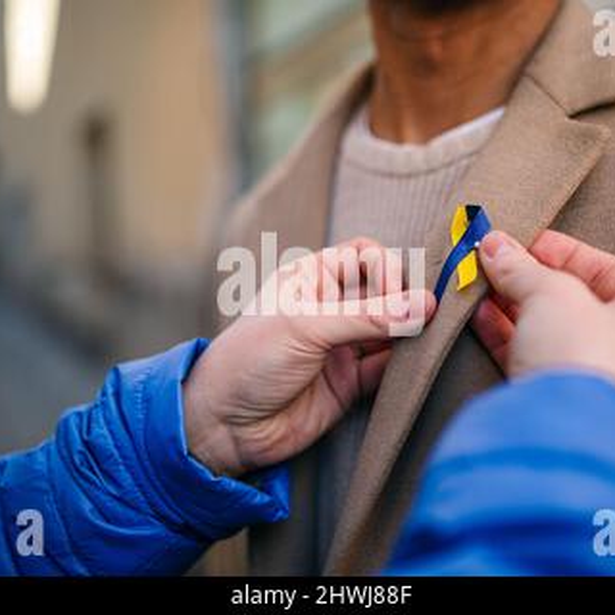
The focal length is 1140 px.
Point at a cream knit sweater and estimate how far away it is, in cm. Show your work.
Position in the image: (391, 220)
Edges: (321, 562), (410, 147)
Apparent size = √((410 − 321)² + (562 − 147)²) = 424 px
Real size ≈ 24.9 cm
Distance = focal length × real size / apparent size = 1140 × 24.9 / 424 = 66.9 cm
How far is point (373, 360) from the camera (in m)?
0.614
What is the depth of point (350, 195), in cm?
70.5
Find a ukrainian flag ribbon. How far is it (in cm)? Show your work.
Position in the image: (464, 246)
Edges: (439, 302), (477, 206)
Apparent size = √((477 − 439)² + (302 − 206)²) = 103 px
Real size ≈ 5.0 cm
Distance = focal length × real size / apparent size = 1140 × 5.0 / 103 = 55.3 cm
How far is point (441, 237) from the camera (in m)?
0.584
